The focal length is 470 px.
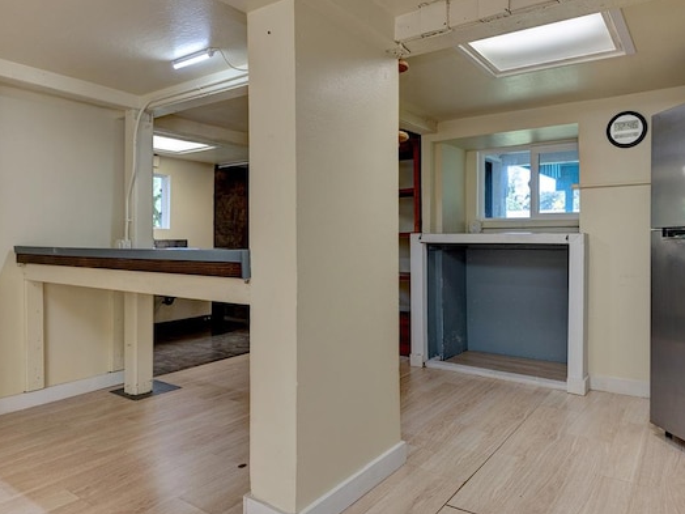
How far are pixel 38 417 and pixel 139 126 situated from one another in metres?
1.93

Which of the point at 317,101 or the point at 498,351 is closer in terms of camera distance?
the point at 317,101

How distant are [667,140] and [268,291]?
7.14 feet

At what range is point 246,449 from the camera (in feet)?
8.08

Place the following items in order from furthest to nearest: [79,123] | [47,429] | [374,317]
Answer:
[79,123] → [47,429] → [374,317]

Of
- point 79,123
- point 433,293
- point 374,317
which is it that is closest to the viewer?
point 374,317

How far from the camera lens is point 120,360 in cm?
361

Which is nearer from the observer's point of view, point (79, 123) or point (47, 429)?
point (47, 429)

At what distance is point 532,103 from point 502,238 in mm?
1023

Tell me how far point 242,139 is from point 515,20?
3037mm

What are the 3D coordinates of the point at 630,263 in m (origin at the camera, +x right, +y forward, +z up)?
(2.01, 3.16, -0.05)

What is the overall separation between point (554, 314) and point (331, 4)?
3240 mm

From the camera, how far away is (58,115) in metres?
3.23

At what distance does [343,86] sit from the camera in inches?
73.4

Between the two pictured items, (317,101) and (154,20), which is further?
(154,20)

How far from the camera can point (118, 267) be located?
239 centimetres

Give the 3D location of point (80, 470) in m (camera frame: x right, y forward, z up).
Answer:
(-1.21, 2.26, -0.99)

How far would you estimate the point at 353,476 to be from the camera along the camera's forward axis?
195cm

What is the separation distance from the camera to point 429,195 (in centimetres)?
416

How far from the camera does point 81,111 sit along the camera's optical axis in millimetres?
3337

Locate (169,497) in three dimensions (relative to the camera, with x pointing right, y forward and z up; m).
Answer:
(-0.72, 2.01, -1.00)

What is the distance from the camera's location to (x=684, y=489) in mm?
1942

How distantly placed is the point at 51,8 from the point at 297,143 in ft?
4.20
